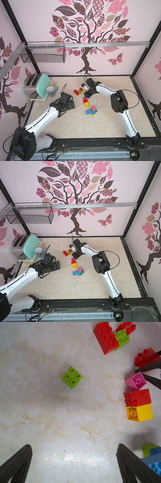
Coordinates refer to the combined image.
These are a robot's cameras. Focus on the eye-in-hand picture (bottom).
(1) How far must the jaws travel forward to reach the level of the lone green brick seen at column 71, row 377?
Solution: 5 inches
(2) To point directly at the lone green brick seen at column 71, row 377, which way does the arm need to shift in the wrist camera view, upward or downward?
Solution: up
